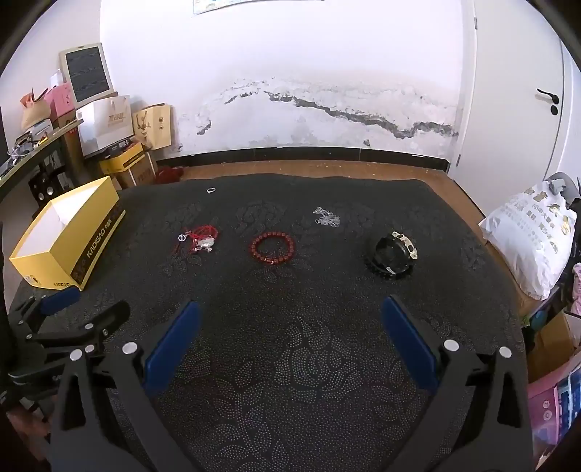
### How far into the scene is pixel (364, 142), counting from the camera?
1.493 metres

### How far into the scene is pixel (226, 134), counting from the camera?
1.495 metres

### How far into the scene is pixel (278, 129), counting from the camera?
1.473 metres

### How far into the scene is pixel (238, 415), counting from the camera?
0.167 metres

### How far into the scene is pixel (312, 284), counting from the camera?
0.289 metres

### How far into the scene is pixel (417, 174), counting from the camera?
1.466 metres

